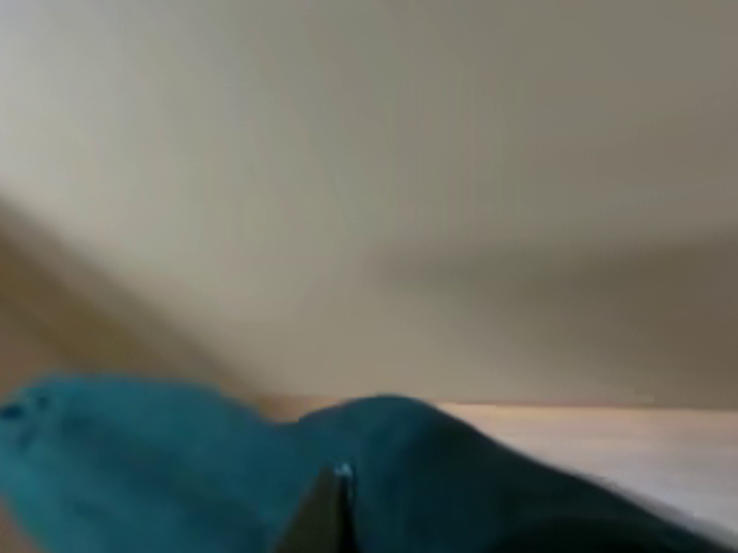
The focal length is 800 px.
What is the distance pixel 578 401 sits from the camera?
77.6 cm

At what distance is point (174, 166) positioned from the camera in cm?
67.8

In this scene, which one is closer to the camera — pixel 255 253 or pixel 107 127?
pixel 107 127

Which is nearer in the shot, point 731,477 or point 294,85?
point 294,85

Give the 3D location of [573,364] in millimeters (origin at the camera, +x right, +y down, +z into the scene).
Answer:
(179, 75, 707)

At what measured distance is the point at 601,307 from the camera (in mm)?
603

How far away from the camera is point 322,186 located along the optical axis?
0.607 metres

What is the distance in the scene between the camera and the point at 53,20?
22.23 inches

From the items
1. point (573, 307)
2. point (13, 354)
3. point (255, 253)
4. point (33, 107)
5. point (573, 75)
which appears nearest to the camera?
point (573, 75)

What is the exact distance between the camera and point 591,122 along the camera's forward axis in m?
0.432

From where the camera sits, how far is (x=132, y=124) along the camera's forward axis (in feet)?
2.132

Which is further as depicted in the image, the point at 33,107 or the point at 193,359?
the point at 193,359

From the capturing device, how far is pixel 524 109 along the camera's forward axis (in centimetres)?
44.5

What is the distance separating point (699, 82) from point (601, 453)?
1.458ft

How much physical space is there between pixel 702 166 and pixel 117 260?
704 millimetres

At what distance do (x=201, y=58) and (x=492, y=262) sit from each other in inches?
10.25

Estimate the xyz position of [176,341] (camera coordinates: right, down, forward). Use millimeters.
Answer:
(-269, 90, 1133)

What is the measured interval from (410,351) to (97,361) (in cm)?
54.1

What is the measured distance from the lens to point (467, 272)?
636 millimetres

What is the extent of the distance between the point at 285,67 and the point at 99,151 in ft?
0.937

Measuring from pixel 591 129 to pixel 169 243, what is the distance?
1.708ft

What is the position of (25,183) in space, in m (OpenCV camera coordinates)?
(-0.369, -0.100, 0.855)

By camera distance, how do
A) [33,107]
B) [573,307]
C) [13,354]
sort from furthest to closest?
[13,354], [33,107], [573,307]
